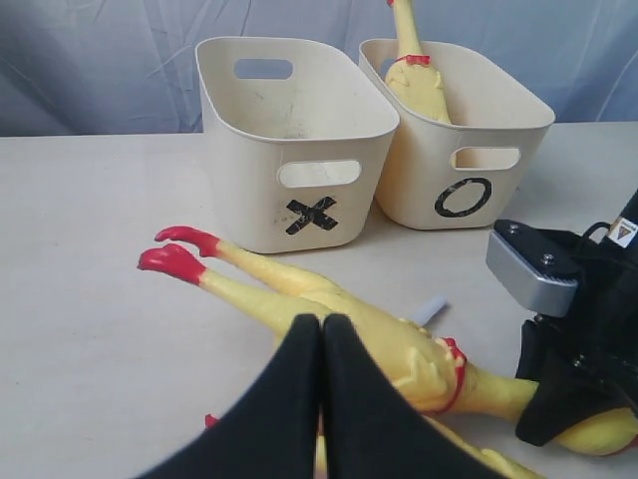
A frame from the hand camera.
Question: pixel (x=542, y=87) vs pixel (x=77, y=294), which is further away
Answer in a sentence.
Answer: The farther one is pixel (x=542, y=87).

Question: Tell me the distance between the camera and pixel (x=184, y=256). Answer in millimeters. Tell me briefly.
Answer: 268 mm.

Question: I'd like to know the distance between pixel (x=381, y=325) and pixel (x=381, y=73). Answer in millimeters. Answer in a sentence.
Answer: My estimate is 463 mm.

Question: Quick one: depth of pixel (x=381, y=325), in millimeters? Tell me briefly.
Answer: Around 303 mm.

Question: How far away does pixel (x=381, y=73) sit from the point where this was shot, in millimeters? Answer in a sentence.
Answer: Pixel (x=381, y=73) sits about 680 mm away.

